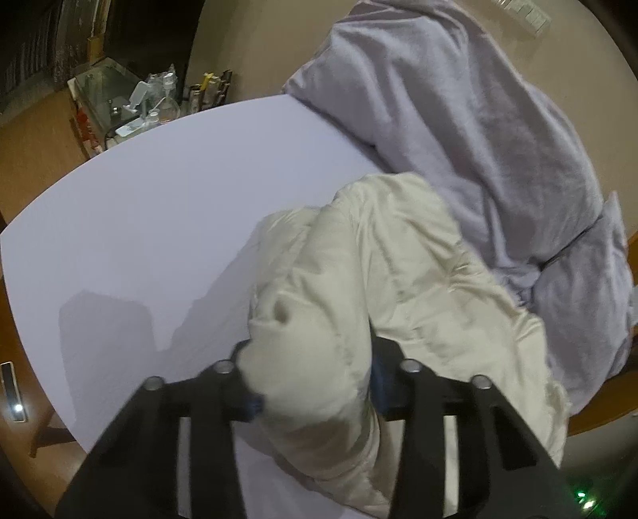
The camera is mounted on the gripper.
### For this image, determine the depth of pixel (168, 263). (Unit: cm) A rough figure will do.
15 cm.

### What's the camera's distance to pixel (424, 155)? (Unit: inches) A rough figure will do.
13 in.

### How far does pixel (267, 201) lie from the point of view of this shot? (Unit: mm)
214 mm.

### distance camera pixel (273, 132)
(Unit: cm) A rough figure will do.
28 cm.

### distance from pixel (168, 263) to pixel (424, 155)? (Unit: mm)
360 mm.

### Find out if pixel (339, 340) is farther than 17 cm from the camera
No.

